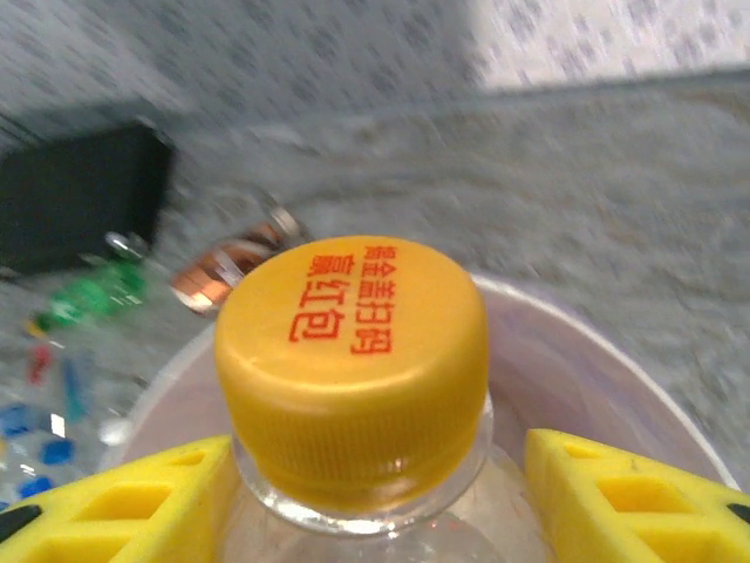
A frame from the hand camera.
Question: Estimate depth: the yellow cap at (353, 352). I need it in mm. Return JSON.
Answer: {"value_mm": 67}

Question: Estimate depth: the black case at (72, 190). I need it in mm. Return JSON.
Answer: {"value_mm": 641}

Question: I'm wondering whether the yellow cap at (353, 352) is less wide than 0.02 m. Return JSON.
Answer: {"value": false}

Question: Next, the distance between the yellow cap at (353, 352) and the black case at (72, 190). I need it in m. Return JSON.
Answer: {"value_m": 0.730}

